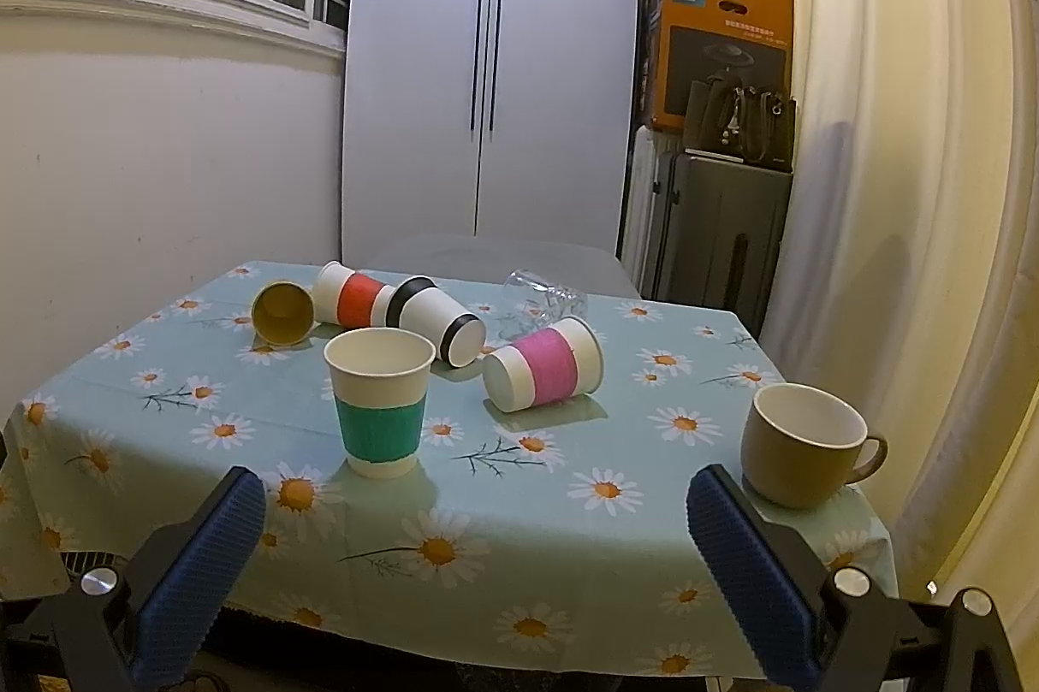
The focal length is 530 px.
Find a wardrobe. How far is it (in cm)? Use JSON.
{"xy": [488, 18], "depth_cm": 156.5}
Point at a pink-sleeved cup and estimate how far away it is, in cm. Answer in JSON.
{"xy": [545, 364], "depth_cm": 44.5}
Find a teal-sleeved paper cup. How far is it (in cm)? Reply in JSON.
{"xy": [381, 403], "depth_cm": 33.0}
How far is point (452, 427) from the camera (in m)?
0.434
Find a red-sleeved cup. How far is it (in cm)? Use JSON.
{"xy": [353, 296], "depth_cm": 57.7}
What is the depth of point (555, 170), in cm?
173.0
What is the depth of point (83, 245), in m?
0.755
